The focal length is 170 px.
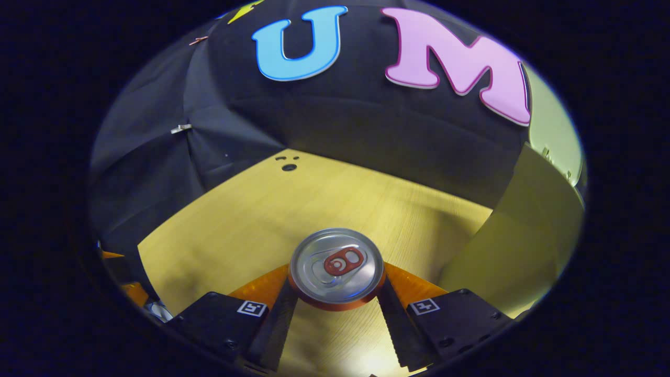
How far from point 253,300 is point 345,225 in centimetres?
30.6

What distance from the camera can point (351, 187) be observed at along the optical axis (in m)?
0.489

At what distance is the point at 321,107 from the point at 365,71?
186 mm

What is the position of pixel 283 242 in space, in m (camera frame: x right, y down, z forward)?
(-0.104, 0.113, 0.326)

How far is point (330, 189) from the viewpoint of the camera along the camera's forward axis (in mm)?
482

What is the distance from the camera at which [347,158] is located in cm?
58.5

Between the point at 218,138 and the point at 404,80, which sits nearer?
the point at 404,80

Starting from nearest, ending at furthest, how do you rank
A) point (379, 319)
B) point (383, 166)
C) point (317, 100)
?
point (379, 319) < point (317, 100) < point (383, 166)

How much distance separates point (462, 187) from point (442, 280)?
32.1cm

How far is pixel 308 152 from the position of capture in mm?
689

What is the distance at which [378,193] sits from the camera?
46.2cm

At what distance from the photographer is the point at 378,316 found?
196 mm

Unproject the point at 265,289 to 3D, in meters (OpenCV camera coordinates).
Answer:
(-0.044, 0.069, 0.085)

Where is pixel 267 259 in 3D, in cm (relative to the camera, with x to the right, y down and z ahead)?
(-13.0, 14.4, 28.8)

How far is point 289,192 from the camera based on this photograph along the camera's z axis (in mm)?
473

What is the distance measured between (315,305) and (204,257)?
13.54 inches

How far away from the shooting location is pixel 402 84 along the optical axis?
27.3 cm

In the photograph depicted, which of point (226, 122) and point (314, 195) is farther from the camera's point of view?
point (226, 122)

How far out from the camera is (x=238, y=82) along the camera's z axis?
1.438ft

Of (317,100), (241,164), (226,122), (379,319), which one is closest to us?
(379,319)

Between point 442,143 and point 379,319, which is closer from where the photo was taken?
point 379,319

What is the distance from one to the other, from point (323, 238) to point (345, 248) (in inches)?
0.60

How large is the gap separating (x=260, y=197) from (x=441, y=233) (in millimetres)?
490
